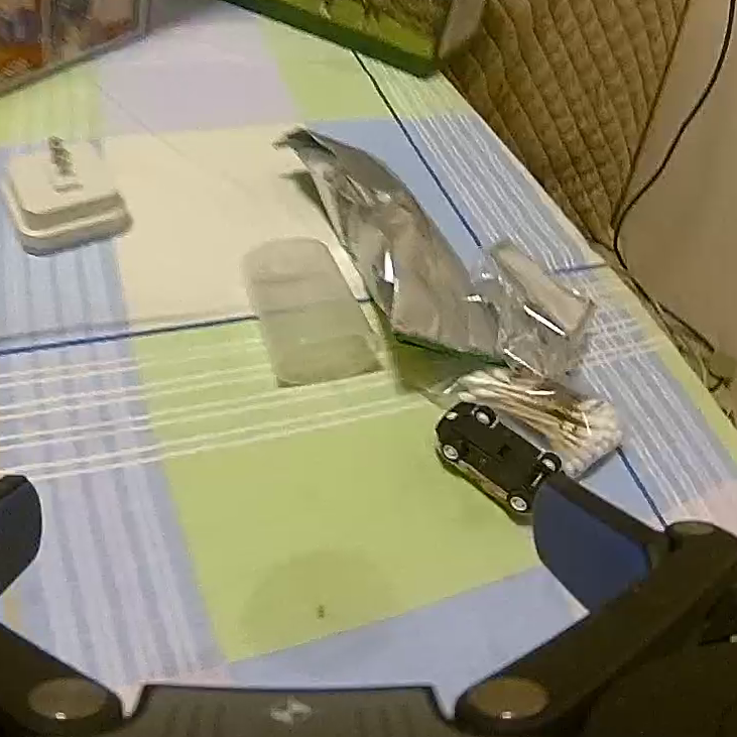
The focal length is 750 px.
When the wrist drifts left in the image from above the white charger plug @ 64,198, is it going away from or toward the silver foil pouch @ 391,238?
away from
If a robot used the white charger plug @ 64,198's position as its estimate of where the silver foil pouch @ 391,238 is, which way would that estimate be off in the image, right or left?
left
